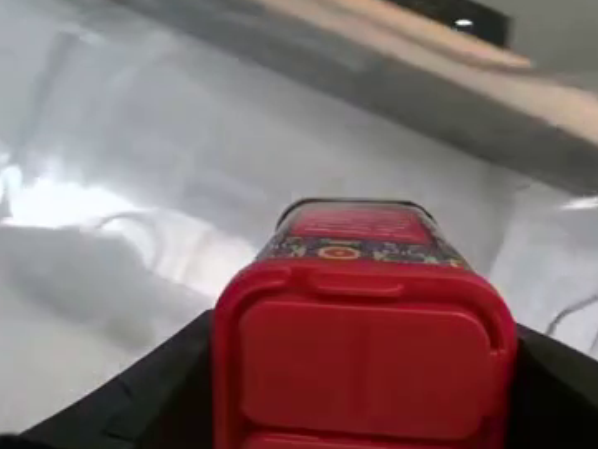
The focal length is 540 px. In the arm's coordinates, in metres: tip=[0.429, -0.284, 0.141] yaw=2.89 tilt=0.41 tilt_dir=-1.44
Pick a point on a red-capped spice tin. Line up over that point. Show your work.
Red-capped spice tin: at (360, 373)
Where the gripper would land: (350, 330)
Error right in the picture ≈ 0.004 m
Error up in the picture ≈ -0.002 m
Picture right, in the arm's axes = (cos(yaw), sin(yaw)) = (cos(2.89), sin(2.89)) = (-0.969, 0.249)
Picture up, in the arm's axes = (-sin(yaw), cos(yaw)) = (-0.249, -0.969)
Move = error right · picture right + error up · picture up = 0.004 · (-0.969, 0.249) + (-0.002) · (-0.249, -0.969) = (-0.003, 0.003) m
Goal = tip + move = (0.429, -0.284) + (-0.003, 0.003) = (0.426, -0.281) m
Length of the move = √((-0.003)² + 0.003²) = 0.004 m
Lined up before the move (within 0.02 m)? 0.004 < 0.02, so yes
